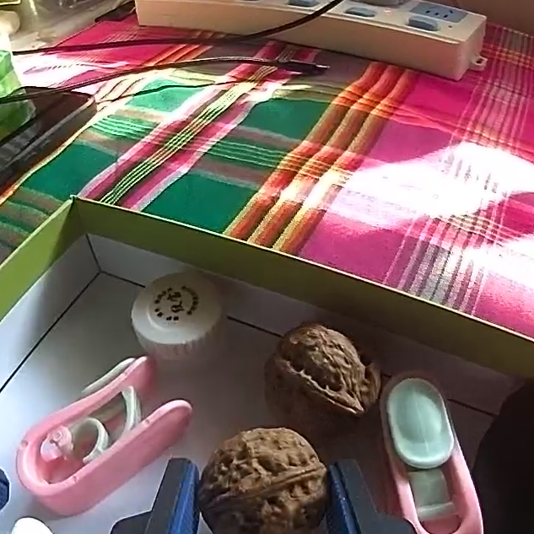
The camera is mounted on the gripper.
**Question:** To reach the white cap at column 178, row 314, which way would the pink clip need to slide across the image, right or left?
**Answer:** right

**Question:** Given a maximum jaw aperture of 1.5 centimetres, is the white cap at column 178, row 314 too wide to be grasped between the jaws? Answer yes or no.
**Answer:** Yes

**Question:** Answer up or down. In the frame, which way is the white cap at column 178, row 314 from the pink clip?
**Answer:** up

